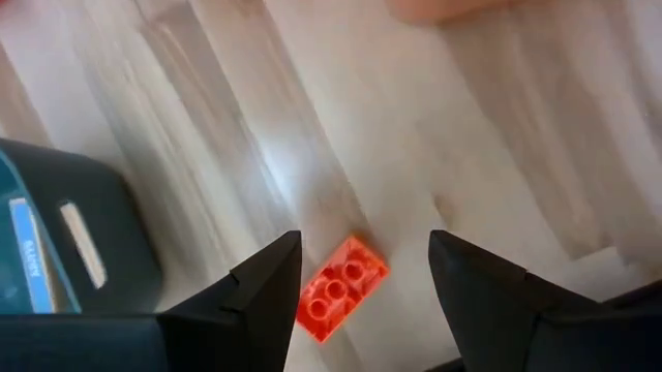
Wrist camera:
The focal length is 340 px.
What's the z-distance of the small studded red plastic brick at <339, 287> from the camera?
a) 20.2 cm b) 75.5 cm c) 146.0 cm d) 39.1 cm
a

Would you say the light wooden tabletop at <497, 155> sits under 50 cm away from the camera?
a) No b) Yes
b

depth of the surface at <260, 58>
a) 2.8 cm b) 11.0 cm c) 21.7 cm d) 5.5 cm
c

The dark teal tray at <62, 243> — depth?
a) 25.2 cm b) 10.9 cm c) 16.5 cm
c

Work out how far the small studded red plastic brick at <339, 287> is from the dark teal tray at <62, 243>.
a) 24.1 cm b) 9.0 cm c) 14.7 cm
c

